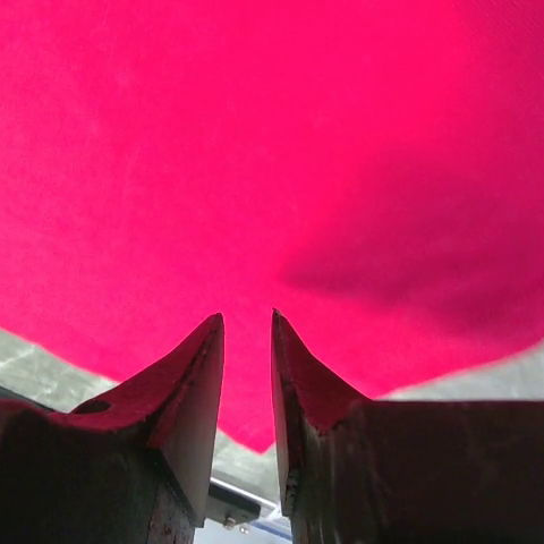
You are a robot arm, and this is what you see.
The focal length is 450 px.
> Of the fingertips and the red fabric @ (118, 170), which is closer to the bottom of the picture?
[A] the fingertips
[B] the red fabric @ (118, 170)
A
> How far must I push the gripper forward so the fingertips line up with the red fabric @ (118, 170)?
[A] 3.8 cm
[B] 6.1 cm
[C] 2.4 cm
A
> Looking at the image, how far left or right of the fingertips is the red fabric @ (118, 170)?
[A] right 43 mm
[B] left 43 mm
B
